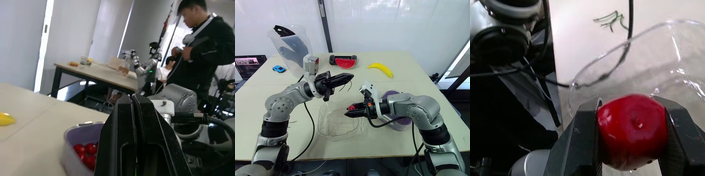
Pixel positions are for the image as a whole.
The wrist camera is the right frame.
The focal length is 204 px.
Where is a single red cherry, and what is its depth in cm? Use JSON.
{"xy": [633, 130], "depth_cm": 7.0}
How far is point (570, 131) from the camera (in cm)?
6.9
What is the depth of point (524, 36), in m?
0.24
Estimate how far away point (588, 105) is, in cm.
8.3
